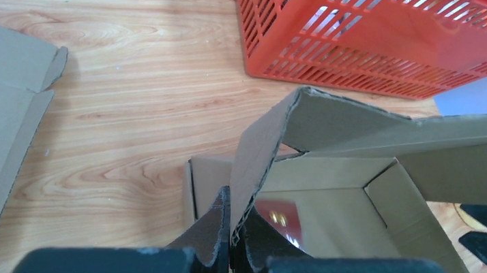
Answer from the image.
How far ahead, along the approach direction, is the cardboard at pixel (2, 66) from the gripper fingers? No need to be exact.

179mm.

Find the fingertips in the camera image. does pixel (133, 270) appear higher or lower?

Lower.

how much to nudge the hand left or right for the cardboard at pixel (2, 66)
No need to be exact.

Left by 237mm.

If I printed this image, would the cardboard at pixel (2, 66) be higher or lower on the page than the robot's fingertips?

Higher.

